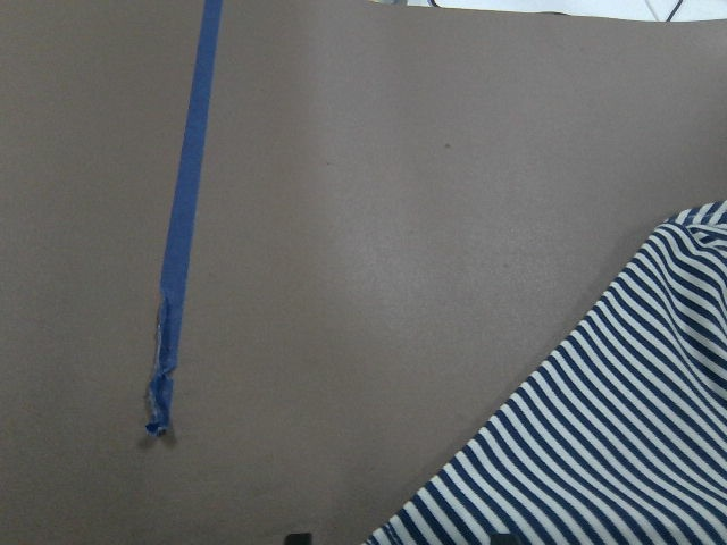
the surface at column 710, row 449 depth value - 7.6 inches
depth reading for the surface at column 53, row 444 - 6.8 inches
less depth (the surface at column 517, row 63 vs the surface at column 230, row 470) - the surface at column 230, row 470
